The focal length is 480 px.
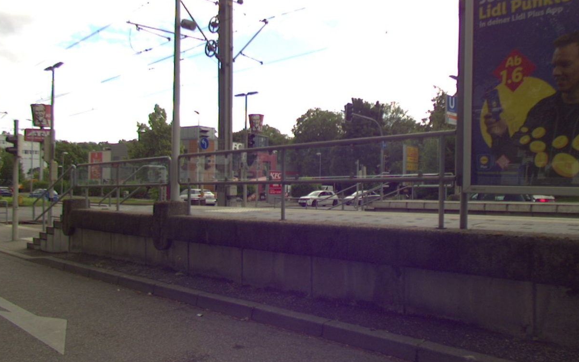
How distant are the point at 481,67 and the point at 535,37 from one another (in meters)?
0.47

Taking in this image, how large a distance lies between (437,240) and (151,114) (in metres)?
46.6

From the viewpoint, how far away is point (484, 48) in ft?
13.5

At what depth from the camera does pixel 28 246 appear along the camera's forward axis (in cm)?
1139

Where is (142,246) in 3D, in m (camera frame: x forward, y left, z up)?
(7.89, 2.39, -1.04)

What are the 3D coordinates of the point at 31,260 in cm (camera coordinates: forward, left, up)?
(967, 508, -154)

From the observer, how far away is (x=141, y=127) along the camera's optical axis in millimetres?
47982

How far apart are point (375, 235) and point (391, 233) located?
0.53 ft

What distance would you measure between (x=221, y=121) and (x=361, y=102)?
174 feet

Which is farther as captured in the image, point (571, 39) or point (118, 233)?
point (118, 233)

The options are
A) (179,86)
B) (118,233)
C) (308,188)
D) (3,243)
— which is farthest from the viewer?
(308,188)

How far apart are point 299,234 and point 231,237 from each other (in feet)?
3.93

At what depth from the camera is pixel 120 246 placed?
8297 mm

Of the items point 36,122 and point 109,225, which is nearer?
point 109,225

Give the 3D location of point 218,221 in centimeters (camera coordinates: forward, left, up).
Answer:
(634, 92, -52)

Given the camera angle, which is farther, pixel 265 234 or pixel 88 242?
pixel 88 242

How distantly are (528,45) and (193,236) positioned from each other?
15.5 feet

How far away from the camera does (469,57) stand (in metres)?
4.28

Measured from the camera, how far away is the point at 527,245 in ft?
12.1

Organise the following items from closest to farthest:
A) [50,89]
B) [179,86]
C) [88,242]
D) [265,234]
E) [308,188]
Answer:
[265,234] < [179,86] < [88,242] < [50,89] < [308,188]

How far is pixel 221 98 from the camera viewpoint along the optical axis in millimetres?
15424

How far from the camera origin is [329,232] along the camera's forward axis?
5.07 m

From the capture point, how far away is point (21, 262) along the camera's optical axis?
964cm
